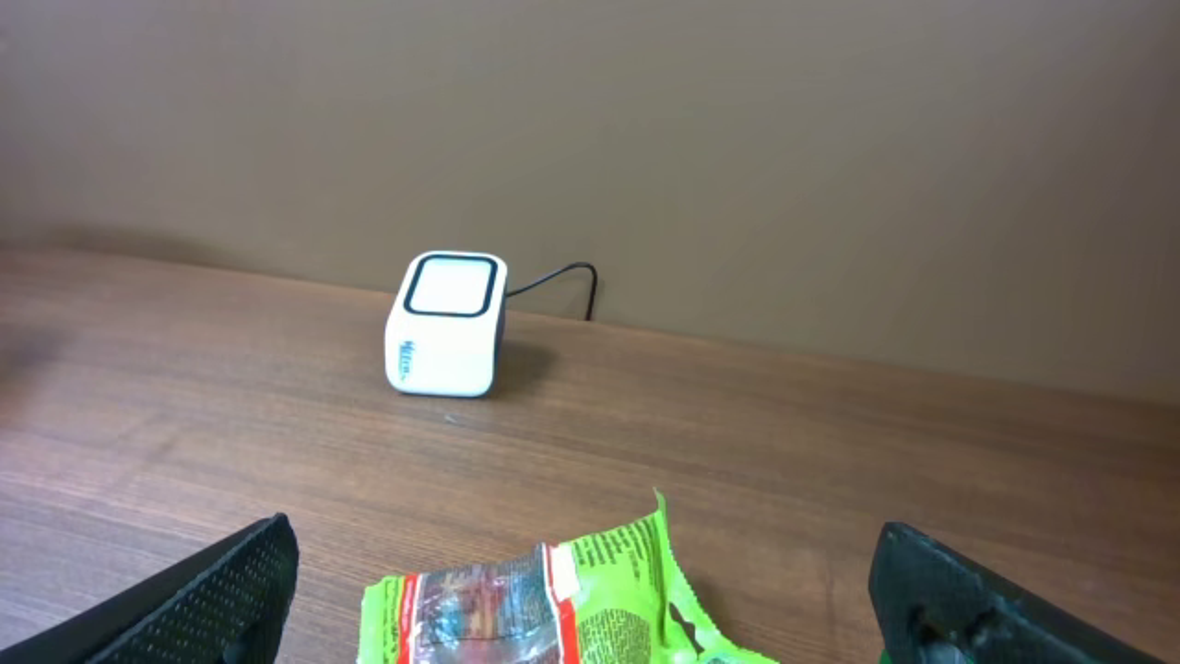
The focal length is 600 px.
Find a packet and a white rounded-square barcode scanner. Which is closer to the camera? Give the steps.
Packet: pixel (587, 602), depth ≈ 26.4 cm
White rounded-square barcode scanner: pixel (445, 325), depth ≈ 48.2 cm
Compare the depths: 26.4 < 48.2
Closer to the camera: packet
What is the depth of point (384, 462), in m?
0.414
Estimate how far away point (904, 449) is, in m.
0.462
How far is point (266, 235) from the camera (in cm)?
71.1
